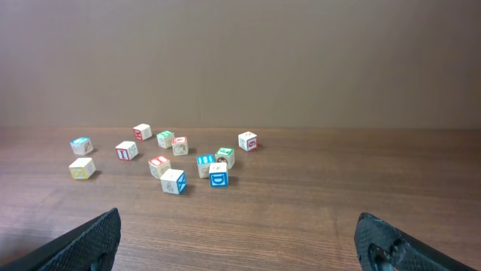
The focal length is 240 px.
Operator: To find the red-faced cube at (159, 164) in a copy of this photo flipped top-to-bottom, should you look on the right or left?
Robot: left
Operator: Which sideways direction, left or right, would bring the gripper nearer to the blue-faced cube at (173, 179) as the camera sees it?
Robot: left
